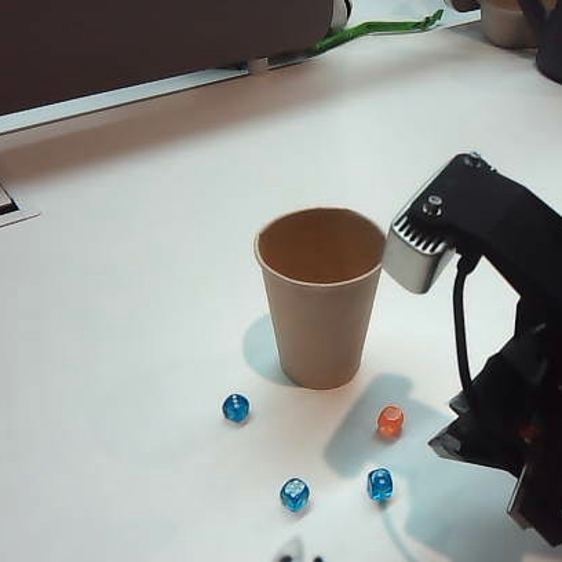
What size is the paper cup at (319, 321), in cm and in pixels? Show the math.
Physical span ≈ 10.9 cm
Edge pixels: (319, 208), (319, 389)
Span in pixels = 389 - 208 = 181 px
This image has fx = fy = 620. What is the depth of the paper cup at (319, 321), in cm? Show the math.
Distance from the camera = focal length × physical span / span in pixels = 620 × 10.9 / 181 = 37.3 cm
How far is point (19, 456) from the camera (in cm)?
34.2
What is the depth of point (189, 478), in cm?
33.8
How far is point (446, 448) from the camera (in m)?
0.298
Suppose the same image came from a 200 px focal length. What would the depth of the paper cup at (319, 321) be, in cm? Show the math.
Distance from the camera = focal length × physical span / span in pixels = 200 × 10.9 / 181 = 12.0 cm
